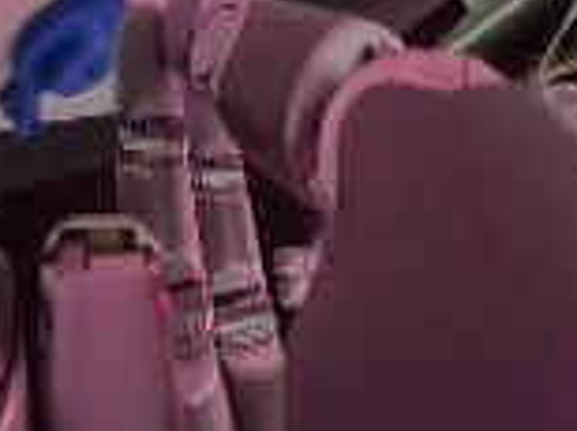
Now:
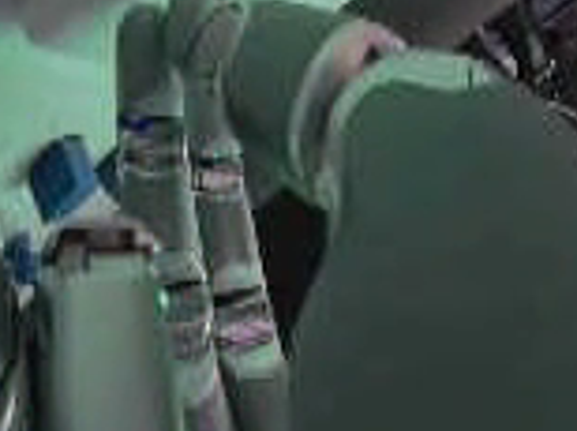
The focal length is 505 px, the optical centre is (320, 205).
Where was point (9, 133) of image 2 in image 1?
out of view
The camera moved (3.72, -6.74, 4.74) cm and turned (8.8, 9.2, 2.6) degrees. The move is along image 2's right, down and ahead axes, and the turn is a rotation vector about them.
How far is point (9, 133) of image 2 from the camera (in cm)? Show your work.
In image 1: out of view, so can't triangulate
Depth by eye: about 14.6 cm
